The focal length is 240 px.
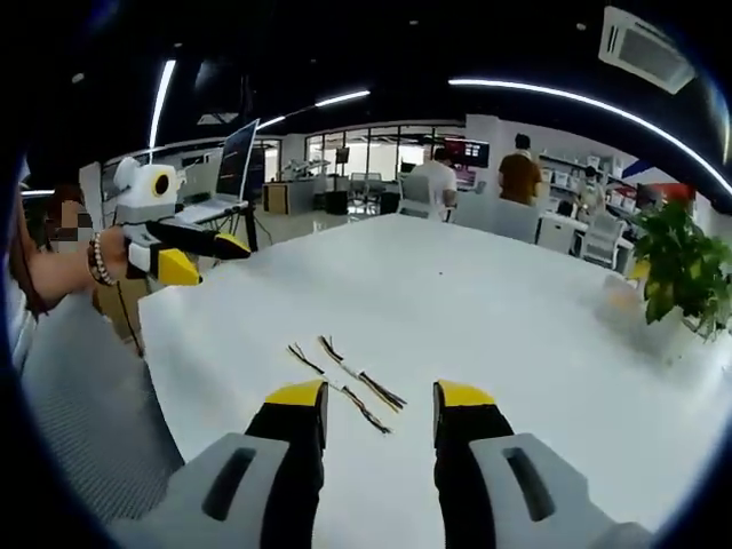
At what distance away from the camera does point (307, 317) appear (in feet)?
1.274

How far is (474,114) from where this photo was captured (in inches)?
166.34

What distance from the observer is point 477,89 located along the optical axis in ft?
10.507

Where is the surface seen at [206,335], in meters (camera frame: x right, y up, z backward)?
(-0.274, -0.093, -0.317)

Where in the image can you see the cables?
(345, 384)

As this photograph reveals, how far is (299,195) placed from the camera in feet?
15.720

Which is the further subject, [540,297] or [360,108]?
[360,108]

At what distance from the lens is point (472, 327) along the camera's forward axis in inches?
14.75

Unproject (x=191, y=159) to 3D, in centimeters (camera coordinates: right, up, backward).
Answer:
(-476.7, 309.2, -436.0)

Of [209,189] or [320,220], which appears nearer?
[320,220]

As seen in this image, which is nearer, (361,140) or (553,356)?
(553,356)

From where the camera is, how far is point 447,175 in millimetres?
2092

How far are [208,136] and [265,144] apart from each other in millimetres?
1673

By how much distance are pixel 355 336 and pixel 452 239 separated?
25.10 inches

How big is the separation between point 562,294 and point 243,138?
3.296ft

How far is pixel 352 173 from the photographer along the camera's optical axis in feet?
17.952

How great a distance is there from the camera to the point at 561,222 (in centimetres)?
206.0

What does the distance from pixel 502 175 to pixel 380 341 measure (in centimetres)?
241.2
